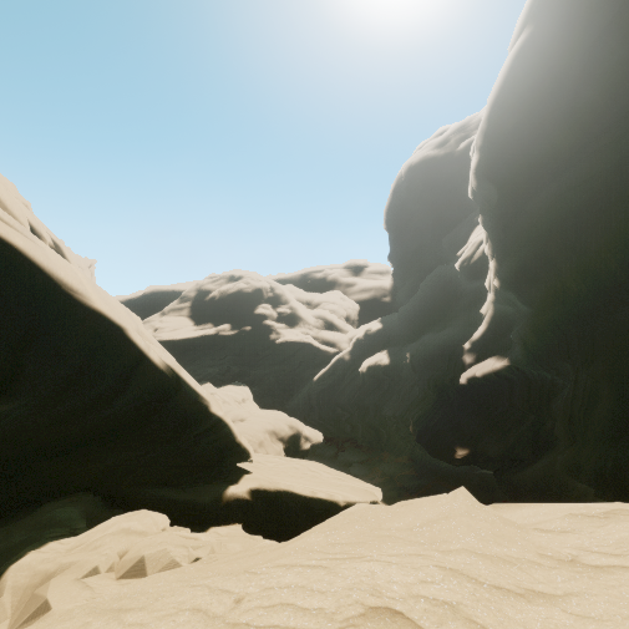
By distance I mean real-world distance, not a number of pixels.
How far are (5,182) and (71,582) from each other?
13348 millimetres

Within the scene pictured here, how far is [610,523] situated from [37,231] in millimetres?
14072

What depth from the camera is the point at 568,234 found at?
20.7 meters

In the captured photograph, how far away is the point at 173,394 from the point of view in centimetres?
989

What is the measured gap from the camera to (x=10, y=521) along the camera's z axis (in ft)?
31.6

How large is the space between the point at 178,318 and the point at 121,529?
173 feet

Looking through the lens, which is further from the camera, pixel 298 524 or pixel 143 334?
pixel 298 524

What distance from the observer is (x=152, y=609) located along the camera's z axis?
5.48ft

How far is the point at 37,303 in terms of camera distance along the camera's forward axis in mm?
7751

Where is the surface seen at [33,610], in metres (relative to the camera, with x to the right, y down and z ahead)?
(-3.23, 3.43, 4.79)

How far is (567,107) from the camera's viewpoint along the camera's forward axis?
21.1 m

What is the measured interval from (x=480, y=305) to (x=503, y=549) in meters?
43.3

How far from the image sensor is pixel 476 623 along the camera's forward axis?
1.55 m

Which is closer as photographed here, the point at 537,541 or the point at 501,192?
the point at 537,541

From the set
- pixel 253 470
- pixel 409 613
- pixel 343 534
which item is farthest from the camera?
pixel 253 470

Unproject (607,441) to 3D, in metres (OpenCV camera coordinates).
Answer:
(13.01, 5.63, 17.01)

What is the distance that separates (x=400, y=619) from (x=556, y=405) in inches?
1014

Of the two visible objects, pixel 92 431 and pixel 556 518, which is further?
pixel 92 431

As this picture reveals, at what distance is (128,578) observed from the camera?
509cm

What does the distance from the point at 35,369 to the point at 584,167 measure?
24.5 meters

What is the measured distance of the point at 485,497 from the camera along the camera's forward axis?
112 ft

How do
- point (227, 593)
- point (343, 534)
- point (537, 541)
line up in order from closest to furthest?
point (227, 593) → point (537, 541) → point (343, 534)

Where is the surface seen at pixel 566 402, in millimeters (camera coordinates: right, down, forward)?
(14089, 4938, 21520)
